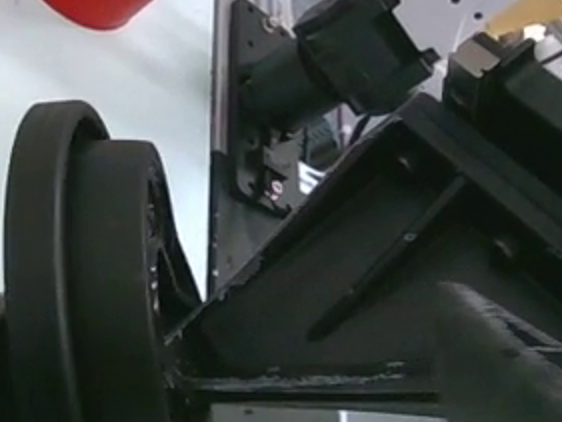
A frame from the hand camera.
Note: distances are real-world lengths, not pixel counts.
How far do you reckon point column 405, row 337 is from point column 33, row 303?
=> 9 centimeters.
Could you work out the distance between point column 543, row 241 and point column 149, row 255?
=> 8 centimeters.
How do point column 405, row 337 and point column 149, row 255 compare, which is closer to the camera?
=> Point column 149, row 255.
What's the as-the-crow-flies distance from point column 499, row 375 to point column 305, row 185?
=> 52 centimeters.
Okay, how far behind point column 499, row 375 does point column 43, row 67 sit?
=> 35 centimeters.
